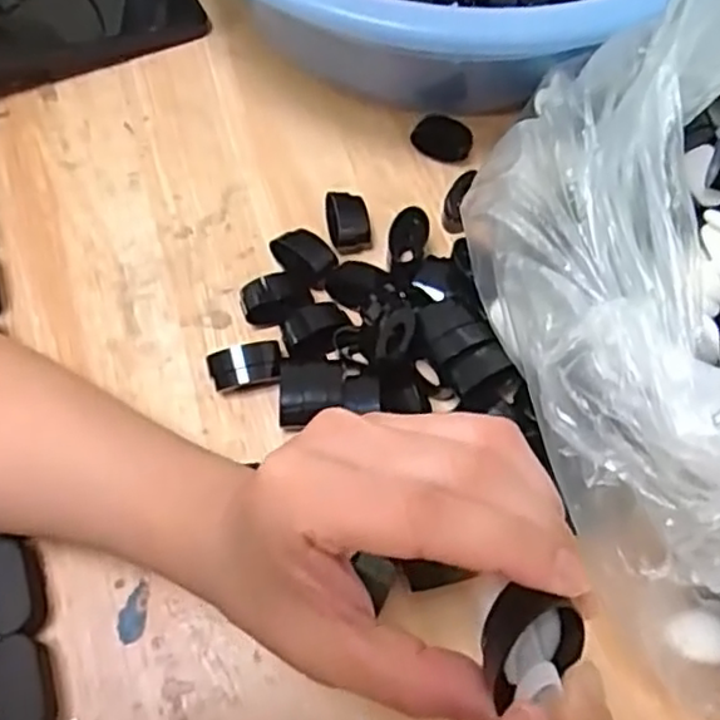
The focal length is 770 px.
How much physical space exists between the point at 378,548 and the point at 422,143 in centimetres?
29.8

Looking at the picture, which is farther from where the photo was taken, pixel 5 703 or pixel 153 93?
pixel 153 93

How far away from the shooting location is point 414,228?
1.286 feet

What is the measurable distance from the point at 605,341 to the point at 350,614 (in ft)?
0.355

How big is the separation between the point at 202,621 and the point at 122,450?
0.088 meters

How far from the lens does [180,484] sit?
0.269 meters

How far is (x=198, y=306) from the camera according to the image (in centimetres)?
39.3

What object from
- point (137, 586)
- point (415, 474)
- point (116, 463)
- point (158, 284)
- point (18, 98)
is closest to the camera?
point (415, 474)

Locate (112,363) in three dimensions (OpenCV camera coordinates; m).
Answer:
(-0.120, 0.001, 0.380)

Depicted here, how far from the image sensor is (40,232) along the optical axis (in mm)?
413

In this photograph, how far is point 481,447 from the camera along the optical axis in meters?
0.209

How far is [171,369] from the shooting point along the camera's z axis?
1.236ft

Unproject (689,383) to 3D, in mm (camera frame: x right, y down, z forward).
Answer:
(100, 7, 230)

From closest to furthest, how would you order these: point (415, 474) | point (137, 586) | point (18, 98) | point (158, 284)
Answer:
point (415, 474) → point (137, 586) → point (158, 284) → point (18, 98)

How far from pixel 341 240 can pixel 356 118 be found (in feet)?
0.315

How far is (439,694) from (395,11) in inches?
10.97

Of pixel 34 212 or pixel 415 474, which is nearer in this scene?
pixel 415 474

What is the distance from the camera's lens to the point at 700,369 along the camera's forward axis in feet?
0.768

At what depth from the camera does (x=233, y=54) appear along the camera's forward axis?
479 mm

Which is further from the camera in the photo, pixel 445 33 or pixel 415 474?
pixel 445 33

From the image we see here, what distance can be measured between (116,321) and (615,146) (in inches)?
9.89

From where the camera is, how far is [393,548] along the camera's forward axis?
19.4 cm

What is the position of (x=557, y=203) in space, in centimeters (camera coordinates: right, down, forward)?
(7.3, -5.7, 27.7)
